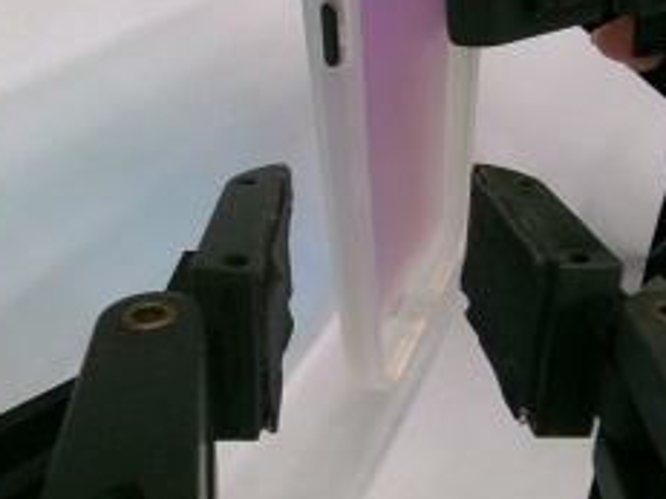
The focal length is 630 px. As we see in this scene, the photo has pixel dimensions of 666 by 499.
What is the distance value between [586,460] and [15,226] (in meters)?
0.228

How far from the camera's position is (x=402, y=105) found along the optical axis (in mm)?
145

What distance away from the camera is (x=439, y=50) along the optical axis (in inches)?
6.29

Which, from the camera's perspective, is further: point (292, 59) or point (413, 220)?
point (292, 59)

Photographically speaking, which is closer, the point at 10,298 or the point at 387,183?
the point at 387,183

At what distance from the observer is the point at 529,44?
0.428m

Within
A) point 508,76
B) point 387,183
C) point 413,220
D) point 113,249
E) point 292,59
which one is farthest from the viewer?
point 508,76

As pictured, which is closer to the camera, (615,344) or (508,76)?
(615,344)

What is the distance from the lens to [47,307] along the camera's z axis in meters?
0.187

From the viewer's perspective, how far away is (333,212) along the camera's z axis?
129 millimetres

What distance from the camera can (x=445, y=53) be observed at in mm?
165

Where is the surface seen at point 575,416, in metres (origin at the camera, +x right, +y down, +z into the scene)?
(0.032, 0.022, 0.084)

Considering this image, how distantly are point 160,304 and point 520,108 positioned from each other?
342 mm

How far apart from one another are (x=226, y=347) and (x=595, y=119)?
1.308 ft

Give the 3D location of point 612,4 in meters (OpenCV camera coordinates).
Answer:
(0.072, -0.063, 0.157)

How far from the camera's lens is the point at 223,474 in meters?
0.186

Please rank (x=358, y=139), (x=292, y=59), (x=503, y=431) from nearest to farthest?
(x=358, y=139) → (x=503, y=431) → (x=292, y=59)

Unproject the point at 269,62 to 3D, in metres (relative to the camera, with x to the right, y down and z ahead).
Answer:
(-0.030, -0.088, 0.290)

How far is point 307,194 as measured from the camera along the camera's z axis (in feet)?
0.849

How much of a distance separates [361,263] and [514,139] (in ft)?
0.800

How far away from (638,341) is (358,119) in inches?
2.47

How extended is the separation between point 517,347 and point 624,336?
0.056 ft

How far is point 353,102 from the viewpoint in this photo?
0.363 feet
